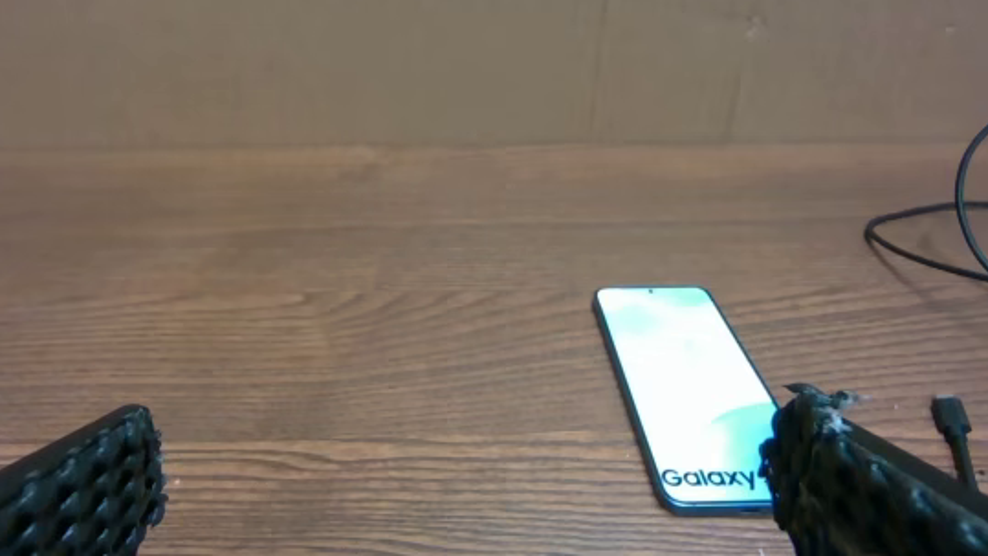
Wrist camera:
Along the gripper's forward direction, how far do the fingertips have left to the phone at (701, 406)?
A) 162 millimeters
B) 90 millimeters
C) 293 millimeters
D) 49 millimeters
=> A
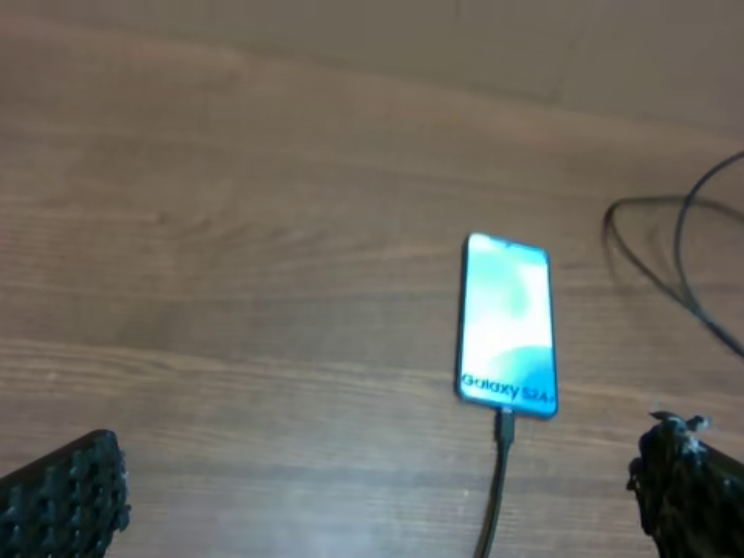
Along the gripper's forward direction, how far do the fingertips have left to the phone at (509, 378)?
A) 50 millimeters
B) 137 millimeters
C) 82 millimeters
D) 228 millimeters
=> D
